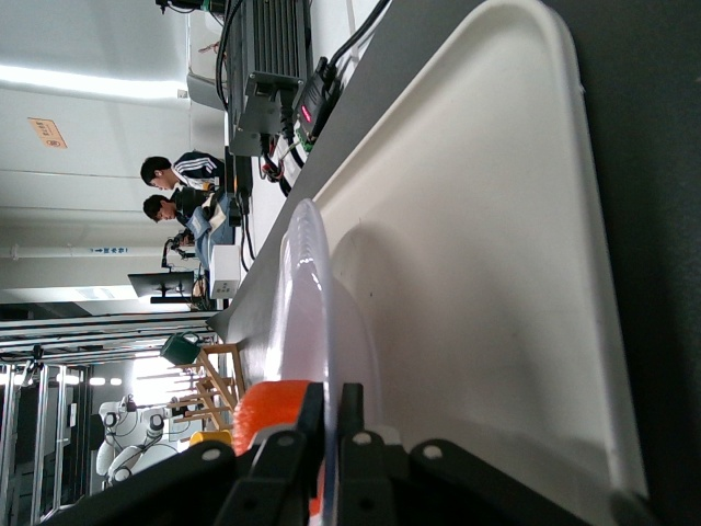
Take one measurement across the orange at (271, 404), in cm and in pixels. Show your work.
Physical span ≈ 4.0 cm
Edges: (233, 428), (308, 383)
Span in pixels = √((308 − 233)² + (428 − 383)²) = 87 px
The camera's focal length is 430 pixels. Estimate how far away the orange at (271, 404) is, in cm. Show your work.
Depth = focal length × physical span / span in pixels = 430 × 4.0 / 87 = 19.8 cm
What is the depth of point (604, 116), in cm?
11.1
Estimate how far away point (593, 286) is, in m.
0.11
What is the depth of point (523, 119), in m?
0.13
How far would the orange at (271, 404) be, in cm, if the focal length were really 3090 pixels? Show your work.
Depth = focal length × physical span / span in pixels = 3090 × 4.0 / 87 = 142.1 cm
